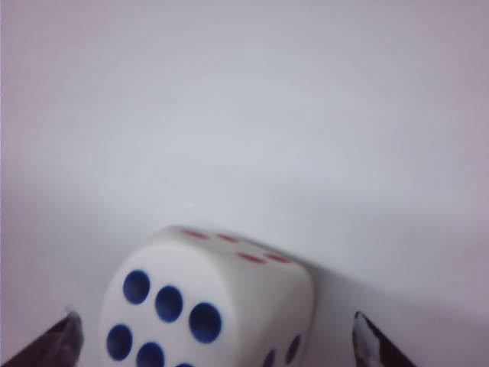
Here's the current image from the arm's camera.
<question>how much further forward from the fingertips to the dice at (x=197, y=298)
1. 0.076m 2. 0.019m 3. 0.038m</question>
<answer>3</answer>
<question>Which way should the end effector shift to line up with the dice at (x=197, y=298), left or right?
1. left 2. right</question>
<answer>1</answer>
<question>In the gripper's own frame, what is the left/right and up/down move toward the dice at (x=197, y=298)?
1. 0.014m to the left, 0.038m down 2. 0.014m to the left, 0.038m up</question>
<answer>1</answer>
